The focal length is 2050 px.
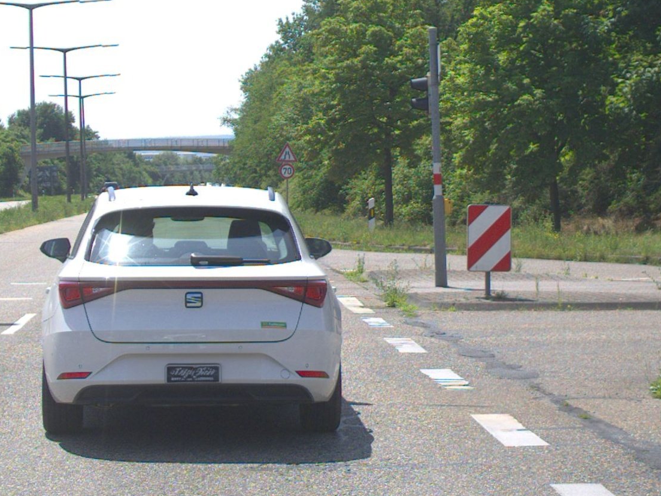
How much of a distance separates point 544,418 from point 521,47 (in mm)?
38377

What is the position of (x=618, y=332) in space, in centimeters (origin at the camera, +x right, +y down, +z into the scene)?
(275, 80, 1978)

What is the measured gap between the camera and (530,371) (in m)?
16.1

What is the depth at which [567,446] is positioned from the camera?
11.5 metres

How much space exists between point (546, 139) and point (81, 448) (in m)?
41.3

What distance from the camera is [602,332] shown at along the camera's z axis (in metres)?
19.8

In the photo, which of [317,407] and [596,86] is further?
[596,86]

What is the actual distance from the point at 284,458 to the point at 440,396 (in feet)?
10.7

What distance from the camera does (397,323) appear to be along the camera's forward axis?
20.9 meters

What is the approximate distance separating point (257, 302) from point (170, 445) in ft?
3.72

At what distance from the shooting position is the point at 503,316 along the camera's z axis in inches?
856

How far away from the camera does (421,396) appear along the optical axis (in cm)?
1417

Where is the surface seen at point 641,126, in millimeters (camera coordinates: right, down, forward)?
(7402, -2888, 49113)

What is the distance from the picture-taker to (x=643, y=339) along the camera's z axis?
18.8 metres

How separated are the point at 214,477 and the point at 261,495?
1.88 ft

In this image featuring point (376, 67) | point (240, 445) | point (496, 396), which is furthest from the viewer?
point (376, 67)

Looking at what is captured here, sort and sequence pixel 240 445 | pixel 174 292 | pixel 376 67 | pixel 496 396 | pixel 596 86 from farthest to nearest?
pixel 376 67 → pixel 596 86 → pixel 496 396 → pixel 240 445 → pixel 174 292

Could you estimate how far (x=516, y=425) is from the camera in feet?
41.2

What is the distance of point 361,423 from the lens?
1269cm

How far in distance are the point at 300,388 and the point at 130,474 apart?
3.37 ft

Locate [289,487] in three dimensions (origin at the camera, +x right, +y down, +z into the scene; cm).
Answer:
(-20, 116, 1006)

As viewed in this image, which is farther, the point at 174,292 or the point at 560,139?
the point at 560,139
